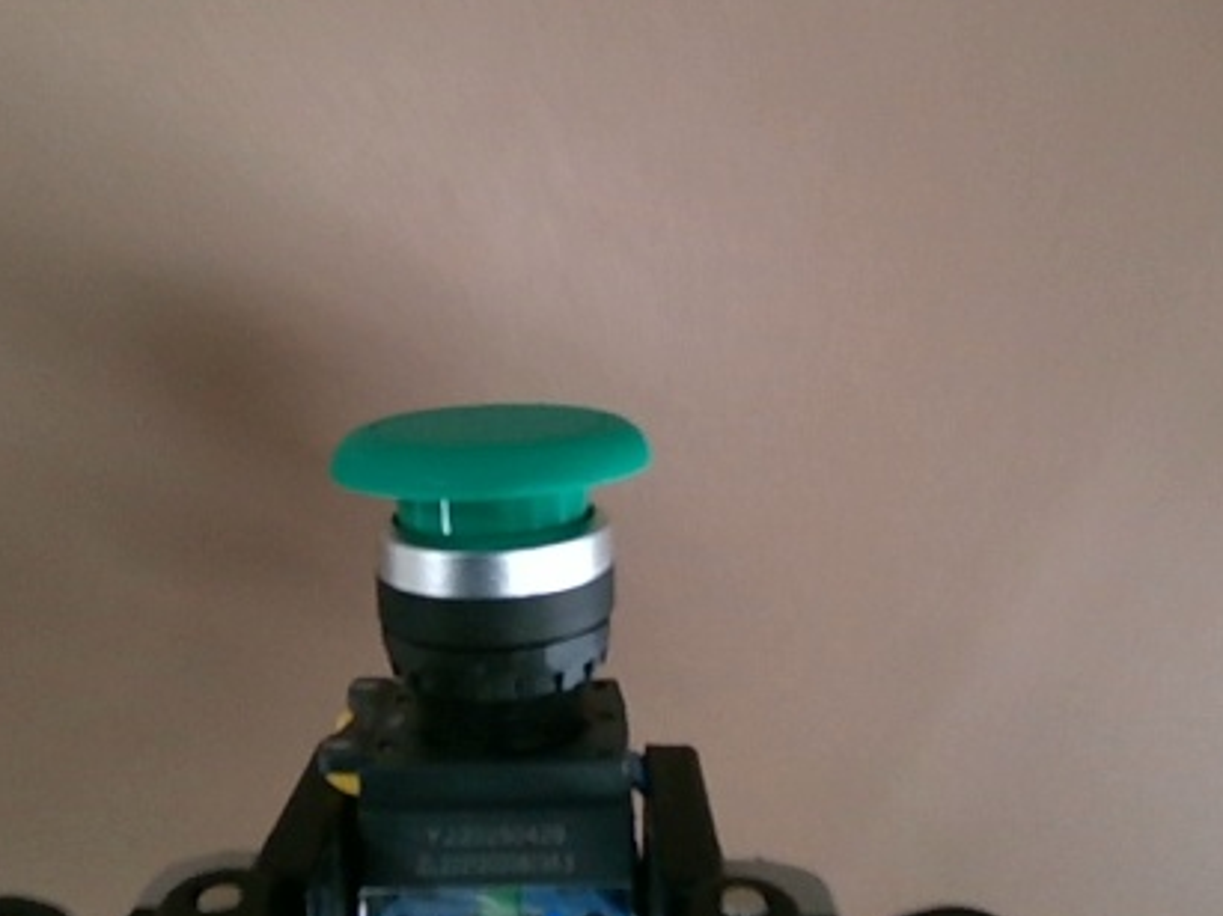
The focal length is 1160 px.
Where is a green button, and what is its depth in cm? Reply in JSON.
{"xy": [480, 477], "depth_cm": 13.3}
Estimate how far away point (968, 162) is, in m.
0.36
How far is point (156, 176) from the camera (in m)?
0.32
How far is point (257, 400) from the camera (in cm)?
32.8
